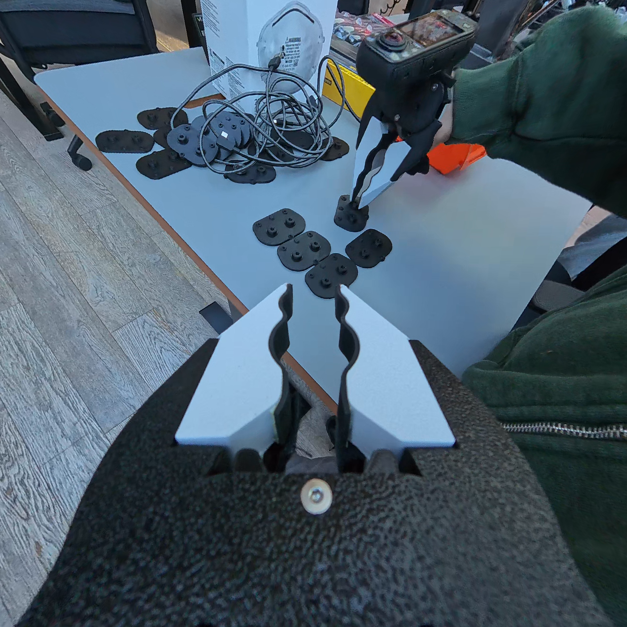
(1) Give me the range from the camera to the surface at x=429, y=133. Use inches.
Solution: Approximately 11.0 inches.
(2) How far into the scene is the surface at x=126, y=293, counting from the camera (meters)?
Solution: 1.039 meters or so.
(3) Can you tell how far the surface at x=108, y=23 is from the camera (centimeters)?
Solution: Looks like 98.9 centimeters.
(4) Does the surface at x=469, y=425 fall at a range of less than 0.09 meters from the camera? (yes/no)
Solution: yes
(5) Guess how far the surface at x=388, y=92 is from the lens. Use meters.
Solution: It's roughly 0.223 meters from the lens.
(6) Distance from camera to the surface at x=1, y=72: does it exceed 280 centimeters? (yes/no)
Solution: no
